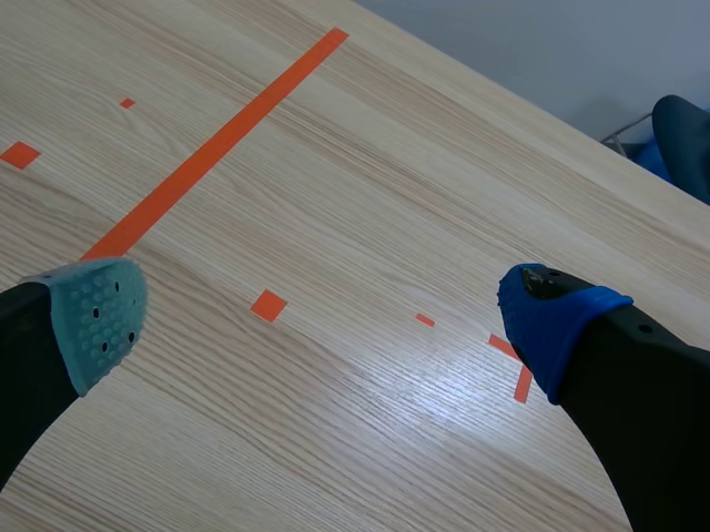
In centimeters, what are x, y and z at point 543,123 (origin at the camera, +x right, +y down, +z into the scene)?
(21.1, -16.4, 50.2)

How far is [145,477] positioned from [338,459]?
0.11m

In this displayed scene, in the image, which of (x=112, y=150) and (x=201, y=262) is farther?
(x=112, y=150)

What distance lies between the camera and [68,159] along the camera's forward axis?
1.062 ft

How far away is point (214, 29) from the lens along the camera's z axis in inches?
16.98

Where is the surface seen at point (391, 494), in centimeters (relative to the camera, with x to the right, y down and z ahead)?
(1.9, 15.0, 27.9)

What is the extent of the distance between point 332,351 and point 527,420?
0.522 ft

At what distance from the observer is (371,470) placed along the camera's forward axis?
11.12 inches

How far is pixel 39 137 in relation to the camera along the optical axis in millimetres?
325

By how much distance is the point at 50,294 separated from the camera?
0.08 metres

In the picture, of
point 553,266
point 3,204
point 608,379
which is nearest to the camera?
point 608,379

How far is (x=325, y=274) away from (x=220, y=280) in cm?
7.8

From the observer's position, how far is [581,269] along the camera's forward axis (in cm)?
41.6

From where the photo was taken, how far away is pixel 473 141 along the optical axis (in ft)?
1.50

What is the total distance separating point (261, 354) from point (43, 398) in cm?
21.9

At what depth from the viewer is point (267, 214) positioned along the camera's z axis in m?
0.35

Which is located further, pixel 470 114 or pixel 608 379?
pixel 470 114

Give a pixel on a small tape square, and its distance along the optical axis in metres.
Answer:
(266, 305), 0.314 metres
